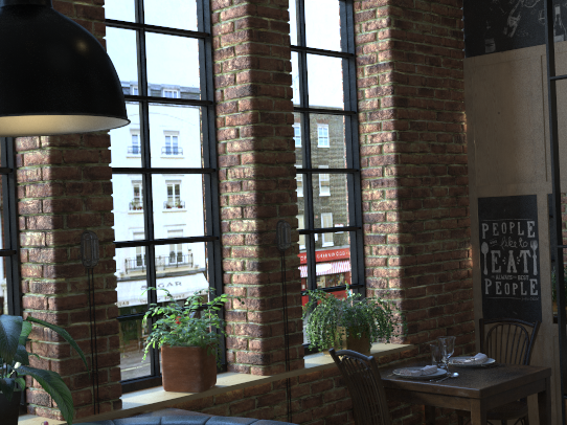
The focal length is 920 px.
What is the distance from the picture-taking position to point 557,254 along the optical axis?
12.6ft

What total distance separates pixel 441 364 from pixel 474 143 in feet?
5.08

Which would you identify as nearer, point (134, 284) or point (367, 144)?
point (134, 284)

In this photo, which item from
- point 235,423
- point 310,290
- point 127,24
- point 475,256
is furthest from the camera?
point 475,256

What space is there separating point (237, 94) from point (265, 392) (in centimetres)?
146

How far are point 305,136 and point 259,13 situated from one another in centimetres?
93

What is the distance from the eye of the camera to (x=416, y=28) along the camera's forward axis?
565 cm

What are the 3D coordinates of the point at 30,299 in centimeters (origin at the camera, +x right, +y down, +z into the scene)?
(-103, 36, 369)

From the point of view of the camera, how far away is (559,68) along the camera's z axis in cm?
567

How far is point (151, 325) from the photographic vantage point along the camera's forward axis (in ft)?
14.2

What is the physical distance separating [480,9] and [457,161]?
0.95m

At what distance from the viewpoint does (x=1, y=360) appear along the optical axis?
11.3ft

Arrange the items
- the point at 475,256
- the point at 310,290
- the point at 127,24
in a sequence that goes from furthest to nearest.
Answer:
the point at 475,256 → the point at 310,290 → the point at 127,24

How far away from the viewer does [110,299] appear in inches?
149

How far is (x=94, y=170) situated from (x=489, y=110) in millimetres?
3038

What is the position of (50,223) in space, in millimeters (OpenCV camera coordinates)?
(-920, 43, 3580)

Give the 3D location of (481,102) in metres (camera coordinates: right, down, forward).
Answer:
(1.21, -0.69, 5.98)

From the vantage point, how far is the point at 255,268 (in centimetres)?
452

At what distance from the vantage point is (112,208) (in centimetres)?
380

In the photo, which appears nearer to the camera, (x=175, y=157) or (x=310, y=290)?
(x=175, y=157)

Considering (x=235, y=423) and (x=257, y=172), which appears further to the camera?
(x=257, y=172)

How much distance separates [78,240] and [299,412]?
165 cm

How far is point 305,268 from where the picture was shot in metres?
5.24
